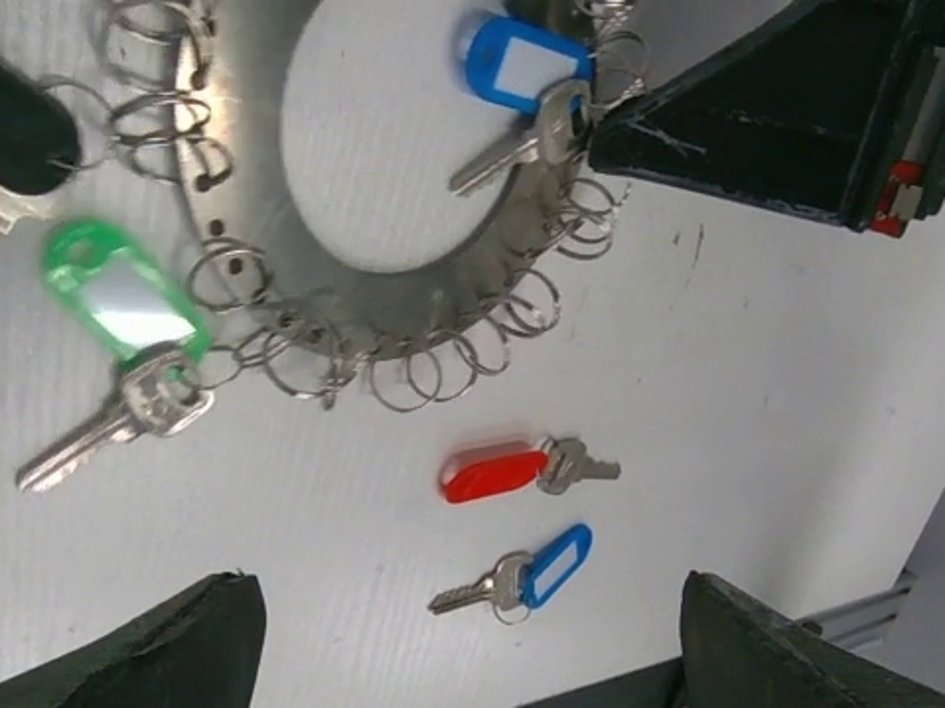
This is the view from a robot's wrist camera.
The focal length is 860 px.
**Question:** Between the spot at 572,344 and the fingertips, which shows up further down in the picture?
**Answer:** the fingertips

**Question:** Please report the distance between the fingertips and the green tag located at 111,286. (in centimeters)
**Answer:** 11.4 centimetres

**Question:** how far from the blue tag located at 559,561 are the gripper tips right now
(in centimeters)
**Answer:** 22.4 centimetres

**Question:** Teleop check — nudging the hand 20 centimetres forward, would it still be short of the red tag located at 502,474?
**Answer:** no

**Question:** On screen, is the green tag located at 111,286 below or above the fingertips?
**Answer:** above

